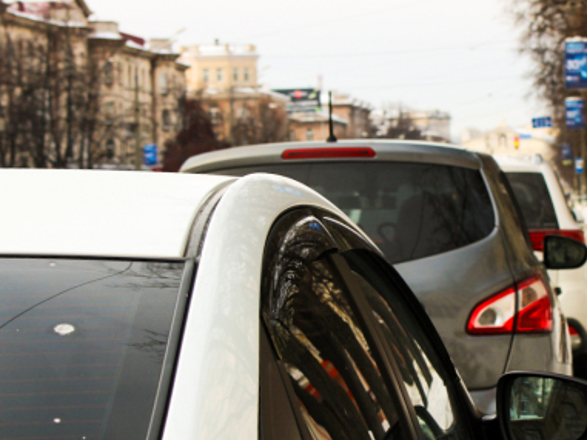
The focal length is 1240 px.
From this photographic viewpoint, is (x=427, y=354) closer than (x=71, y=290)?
No

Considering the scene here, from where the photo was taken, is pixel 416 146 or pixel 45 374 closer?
pixel 45 374

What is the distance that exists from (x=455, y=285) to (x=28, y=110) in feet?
182

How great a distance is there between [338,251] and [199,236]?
1.96ft

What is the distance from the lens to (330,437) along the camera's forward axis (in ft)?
6.16

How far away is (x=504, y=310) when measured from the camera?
5342mm

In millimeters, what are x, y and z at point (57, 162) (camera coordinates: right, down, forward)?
(-11696, -2855, 62704)

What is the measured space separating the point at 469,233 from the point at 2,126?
5917cm

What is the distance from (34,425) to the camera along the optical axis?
1607 mm

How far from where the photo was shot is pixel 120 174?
7.78ft

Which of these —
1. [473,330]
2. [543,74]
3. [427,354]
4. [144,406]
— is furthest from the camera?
[543,74]

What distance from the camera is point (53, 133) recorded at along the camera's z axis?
60034mm

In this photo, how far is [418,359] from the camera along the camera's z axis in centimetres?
280

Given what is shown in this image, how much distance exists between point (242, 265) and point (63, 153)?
6904cm

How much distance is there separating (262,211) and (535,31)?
3016cm

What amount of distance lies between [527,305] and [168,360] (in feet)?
13.1

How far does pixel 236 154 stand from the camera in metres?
5.82

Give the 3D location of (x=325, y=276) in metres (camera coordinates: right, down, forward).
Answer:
(0.06, 0.10, 2.23)

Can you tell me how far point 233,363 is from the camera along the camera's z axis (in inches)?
63.2

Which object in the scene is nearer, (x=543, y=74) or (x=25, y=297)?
(x=25, y=297)

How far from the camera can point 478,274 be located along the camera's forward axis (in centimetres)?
533

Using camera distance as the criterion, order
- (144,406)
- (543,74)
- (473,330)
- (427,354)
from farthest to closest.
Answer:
(543,74)
(473,330)
(427,354)
(144,406)

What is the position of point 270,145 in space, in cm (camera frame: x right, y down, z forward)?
(-11, -36, 610)
